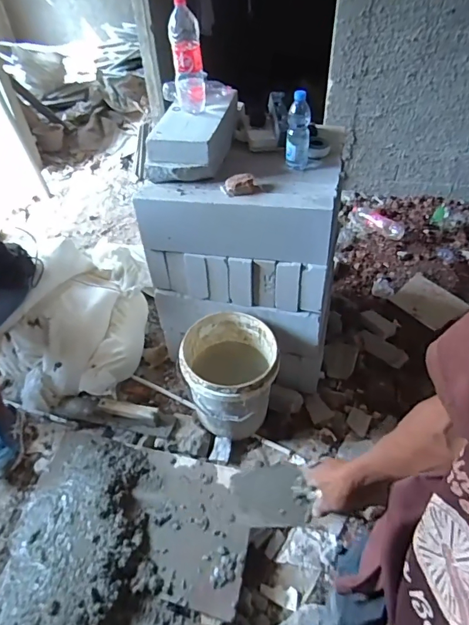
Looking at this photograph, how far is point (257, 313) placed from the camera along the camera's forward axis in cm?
152.2

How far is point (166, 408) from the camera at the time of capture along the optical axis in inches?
68.73

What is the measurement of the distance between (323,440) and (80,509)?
85.5cm

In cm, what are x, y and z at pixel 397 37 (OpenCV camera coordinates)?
(81.8, -140.4, 208.3)

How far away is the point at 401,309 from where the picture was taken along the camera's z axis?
2030 millimetres

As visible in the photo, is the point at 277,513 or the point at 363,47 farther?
the point at 363,47

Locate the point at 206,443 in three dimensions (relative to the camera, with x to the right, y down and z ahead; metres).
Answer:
(-0.108, 0.450, 1.597)

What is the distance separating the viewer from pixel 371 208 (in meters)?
2.629

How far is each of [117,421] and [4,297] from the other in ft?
2.151

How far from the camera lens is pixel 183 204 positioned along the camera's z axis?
1276mm

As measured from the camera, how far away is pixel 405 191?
2.697 meters

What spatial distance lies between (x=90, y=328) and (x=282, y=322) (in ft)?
2.597

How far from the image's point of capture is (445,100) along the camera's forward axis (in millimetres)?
2273

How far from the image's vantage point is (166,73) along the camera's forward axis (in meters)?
2.498

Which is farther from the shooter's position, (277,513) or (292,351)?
(292,351)

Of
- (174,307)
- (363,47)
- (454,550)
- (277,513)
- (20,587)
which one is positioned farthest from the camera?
(363,47)

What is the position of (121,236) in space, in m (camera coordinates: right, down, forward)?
(-0.720, -0.499, 2.636)

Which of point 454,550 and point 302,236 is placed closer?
point 454,550

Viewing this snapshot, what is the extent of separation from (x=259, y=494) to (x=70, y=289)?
1345mm

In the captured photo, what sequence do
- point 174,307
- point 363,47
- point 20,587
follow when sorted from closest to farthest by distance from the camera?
1. point 20,587
2. point 174,307
3. point 363,47

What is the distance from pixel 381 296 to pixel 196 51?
140.7cm

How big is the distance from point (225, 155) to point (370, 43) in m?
1.288

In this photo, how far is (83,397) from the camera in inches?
68.55
